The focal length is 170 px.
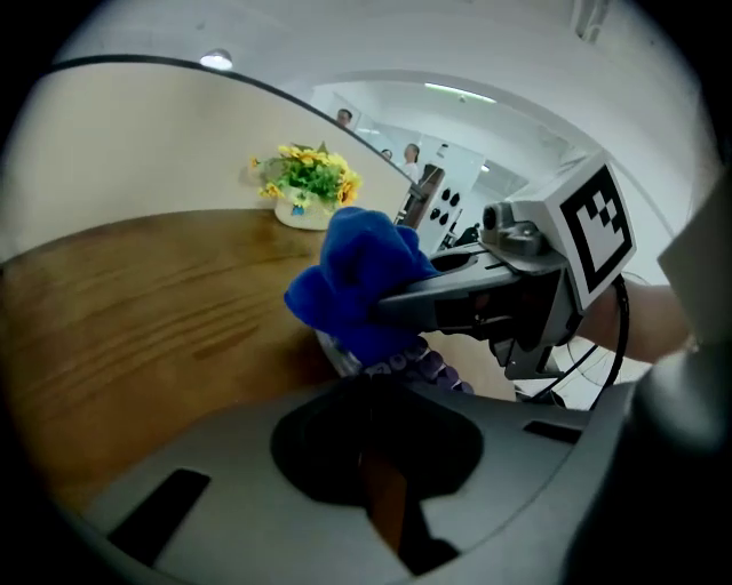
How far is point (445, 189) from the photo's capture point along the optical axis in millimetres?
2782

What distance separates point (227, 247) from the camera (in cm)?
19.9

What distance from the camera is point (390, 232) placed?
9.6 centimetres

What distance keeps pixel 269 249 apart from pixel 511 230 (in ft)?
0.941

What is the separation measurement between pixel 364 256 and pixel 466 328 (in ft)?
0.255

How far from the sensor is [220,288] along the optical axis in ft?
0.479

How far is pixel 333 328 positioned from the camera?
0.399 ft

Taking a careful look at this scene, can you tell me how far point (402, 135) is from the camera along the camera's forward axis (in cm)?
281.0

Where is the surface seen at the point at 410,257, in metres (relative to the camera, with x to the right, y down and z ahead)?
(0.026, -0.020, 0.105)

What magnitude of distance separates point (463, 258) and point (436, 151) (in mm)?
3808

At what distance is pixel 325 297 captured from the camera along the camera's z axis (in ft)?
0.374

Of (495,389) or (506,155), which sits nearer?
(495,389)

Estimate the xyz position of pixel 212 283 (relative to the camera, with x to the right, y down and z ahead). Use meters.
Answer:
(-0.163, -0.006, 0.145)

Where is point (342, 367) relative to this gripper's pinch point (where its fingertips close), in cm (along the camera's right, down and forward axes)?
(-2.9, 1.1, 2.5)

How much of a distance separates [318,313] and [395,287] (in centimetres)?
5.6

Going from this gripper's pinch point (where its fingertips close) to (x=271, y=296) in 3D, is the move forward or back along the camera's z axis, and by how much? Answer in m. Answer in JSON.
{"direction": "forward", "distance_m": 0.061}

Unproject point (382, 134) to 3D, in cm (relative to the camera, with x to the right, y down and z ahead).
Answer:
(32.0, -338.7, 297.7)

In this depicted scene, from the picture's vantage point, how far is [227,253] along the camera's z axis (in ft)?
0.627

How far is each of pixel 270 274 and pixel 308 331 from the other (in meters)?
0.095

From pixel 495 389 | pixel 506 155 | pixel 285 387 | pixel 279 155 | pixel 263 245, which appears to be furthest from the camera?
pixel 506 155

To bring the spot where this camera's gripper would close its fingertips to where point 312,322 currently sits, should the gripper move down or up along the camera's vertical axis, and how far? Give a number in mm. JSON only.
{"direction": "up", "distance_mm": 30}

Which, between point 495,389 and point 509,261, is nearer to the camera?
point 509,261

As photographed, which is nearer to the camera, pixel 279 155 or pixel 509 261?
pixel 509 261

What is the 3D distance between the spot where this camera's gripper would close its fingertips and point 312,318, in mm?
58

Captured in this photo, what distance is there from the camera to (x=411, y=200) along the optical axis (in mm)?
1275

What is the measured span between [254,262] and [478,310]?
0.804ft

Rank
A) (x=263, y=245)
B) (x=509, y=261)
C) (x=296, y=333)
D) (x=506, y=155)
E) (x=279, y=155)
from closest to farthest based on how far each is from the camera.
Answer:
(x=509, y=261) < (x=296, y=333) < (x=263, y=245) < (x=279, y=155) < (x=506, y=155)
